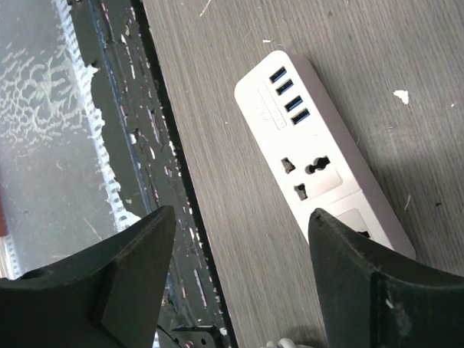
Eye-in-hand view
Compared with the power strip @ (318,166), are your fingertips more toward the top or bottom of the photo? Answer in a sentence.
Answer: The fingertips are nearer the bottom of the photo than the power strip @ (318,166).
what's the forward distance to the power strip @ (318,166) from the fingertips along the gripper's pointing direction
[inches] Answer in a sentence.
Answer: In the pointing direction, the distance still to close between the jaws and the power strip @ (318,166) is 2.1in.
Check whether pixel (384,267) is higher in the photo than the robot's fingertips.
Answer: No.
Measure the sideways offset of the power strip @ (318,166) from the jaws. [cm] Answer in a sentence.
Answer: I need to move sideways to line up with the power strip @ (318,166), and the move is 4.8cm to the right.
